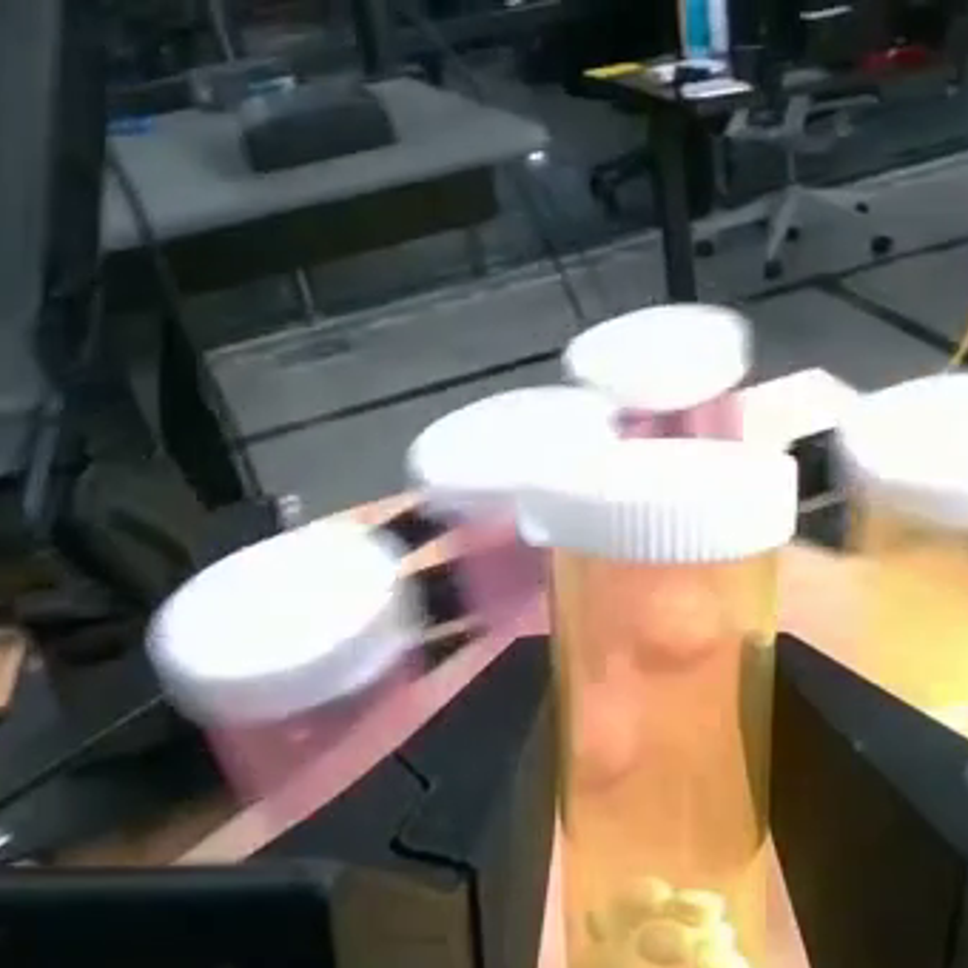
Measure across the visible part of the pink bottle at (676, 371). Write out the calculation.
True span ≈ 2.8 cm
Edge pixels: (567, 371), (747, 371)
Span in pixels = 747 − 567 = 180 px
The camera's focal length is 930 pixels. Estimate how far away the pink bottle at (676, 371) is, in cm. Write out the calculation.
Depth = focal length × true span ÷ span in pixels = 930 × 2.8 ÷ 180 = 14.5 cm
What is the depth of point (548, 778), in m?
0.09
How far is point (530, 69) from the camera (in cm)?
319.7
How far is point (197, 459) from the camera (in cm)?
115.5
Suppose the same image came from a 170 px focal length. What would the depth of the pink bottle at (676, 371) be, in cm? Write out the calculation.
Depth = focal length × true span ÷ span in pixels = 170 × 2.8 ÷ 180 = 2.6 cm
